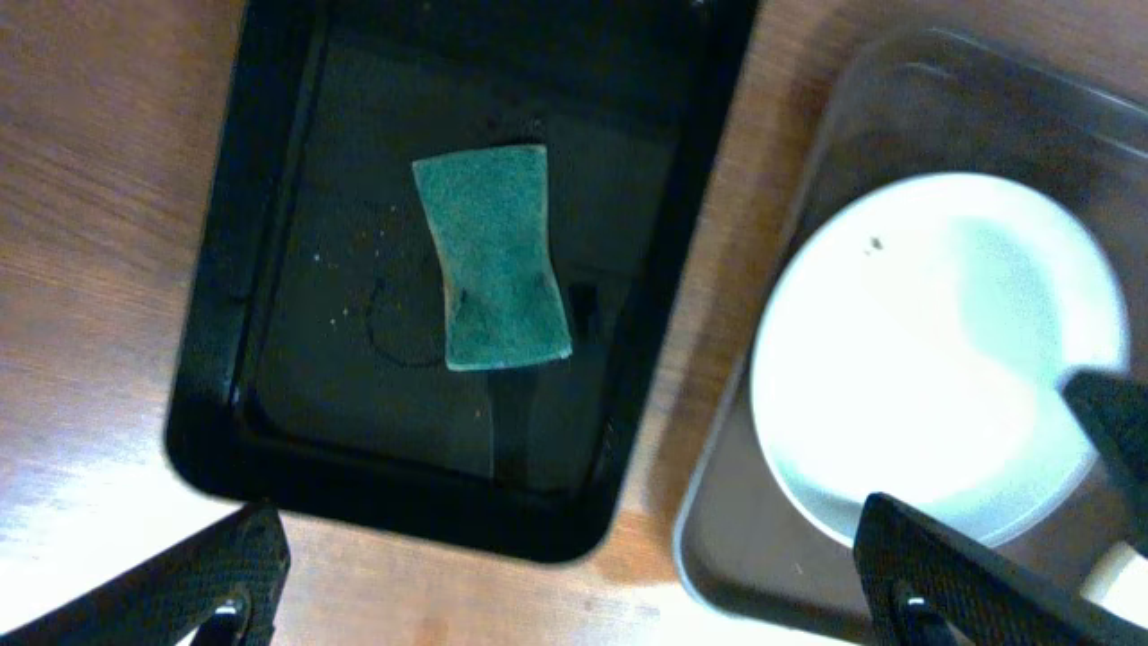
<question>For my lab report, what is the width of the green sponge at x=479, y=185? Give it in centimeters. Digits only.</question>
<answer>4.6</answer>
